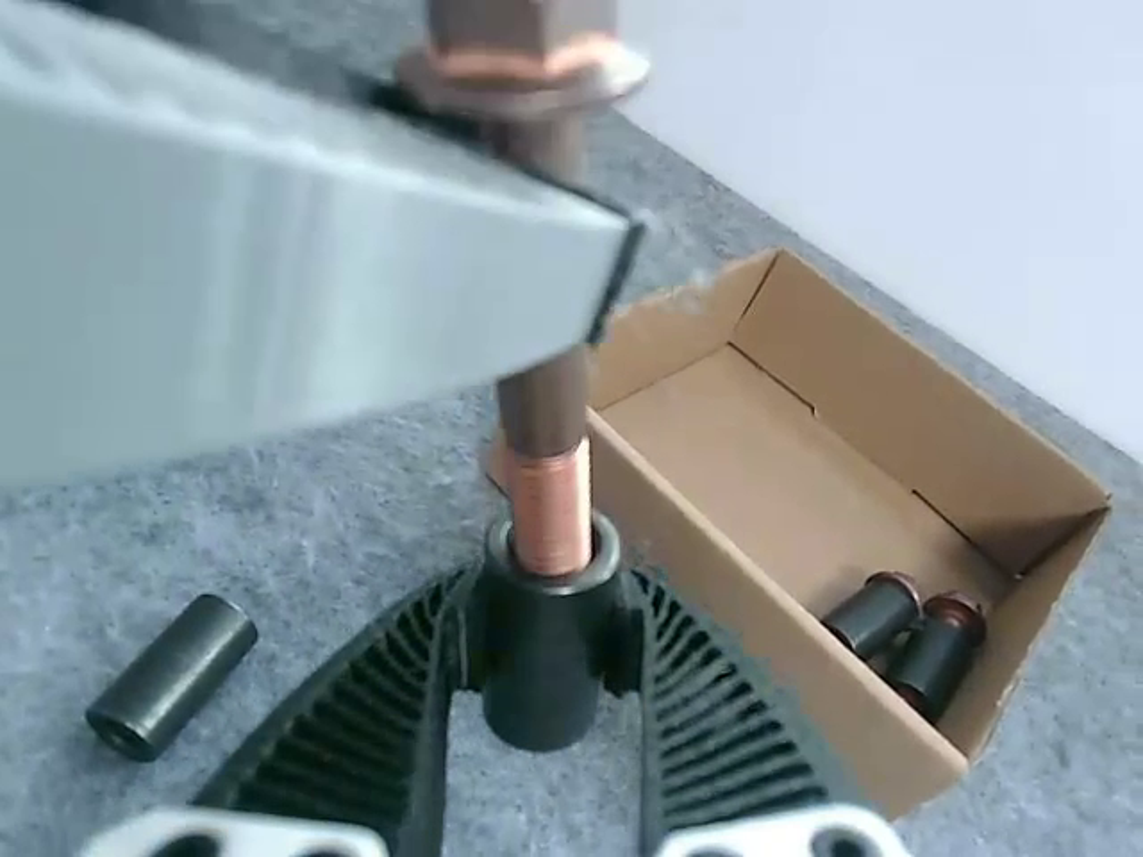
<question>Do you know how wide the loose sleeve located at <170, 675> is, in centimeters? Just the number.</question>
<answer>1.8</answer>
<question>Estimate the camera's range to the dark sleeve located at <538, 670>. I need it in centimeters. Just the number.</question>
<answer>11.4</answer>
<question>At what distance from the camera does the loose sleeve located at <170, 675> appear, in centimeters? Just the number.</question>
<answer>17.7</answer>
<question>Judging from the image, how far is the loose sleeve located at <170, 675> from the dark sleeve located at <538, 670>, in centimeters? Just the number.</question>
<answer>10.7</answer>
